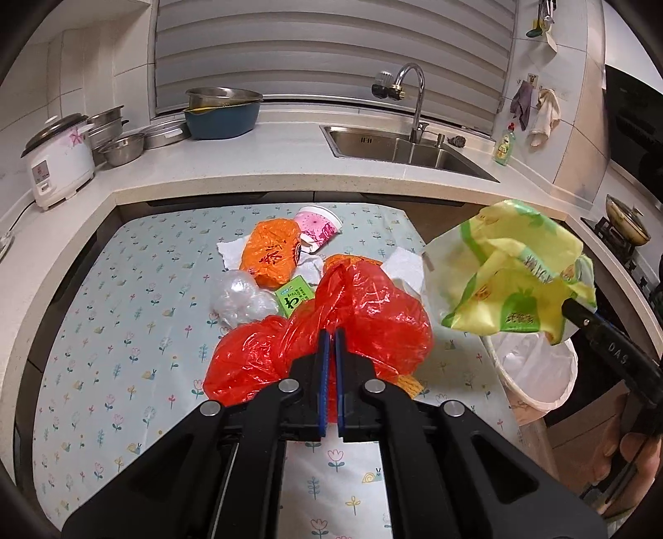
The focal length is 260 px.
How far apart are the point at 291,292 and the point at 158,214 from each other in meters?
0.42

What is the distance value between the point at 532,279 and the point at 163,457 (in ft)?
0.73

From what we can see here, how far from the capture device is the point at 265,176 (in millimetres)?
490

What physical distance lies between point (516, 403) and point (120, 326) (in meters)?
0.60

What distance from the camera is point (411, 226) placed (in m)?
0.51

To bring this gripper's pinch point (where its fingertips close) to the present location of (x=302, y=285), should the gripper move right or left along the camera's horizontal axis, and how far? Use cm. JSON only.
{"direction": "left", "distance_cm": 3.8}

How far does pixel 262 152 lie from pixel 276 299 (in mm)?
445

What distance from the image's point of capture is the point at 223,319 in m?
0.28

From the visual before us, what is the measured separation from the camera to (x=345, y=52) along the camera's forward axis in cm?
75.0

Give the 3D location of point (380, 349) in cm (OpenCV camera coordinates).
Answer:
(2.6, 4.2, 12.9)

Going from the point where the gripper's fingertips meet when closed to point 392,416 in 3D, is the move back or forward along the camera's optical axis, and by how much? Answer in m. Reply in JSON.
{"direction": "back", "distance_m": 0.067}

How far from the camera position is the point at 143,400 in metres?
0.20

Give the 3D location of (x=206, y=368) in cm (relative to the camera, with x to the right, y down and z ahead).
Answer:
(-14.4, 11.4, 25.3)

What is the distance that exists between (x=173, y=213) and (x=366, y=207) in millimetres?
439

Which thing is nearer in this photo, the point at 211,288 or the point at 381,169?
the point at 211,288

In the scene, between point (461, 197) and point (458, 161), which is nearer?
point (461, 197)

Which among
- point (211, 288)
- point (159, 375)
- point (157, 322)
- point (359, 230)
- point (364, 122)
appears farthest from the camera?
point (364, 122)

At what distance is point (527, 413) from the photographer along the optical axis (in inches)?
11.07

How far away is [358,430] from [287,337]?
0.08m

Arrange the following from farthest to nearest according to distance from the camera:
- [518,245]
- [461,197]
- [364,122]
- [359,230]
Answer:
[364,122], [461,197], [359,230], [518,245]

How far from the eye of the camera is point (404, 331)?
13.0 centimetres

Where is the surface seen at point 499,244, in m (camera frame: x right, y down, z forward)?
(0.114, -0.017, 0.146)

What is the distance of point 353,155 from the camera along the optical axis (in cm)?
95.4

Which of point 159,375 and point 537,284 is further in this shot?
point 159,375

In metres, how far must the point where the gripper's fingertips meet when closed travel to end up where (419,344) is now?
0.05

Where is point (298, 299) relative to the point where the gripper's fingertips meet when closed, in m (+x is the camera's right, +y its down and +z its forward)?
(-0.041, 0.002, 0.174)

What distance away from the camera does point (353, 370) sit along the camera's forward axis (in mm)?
91
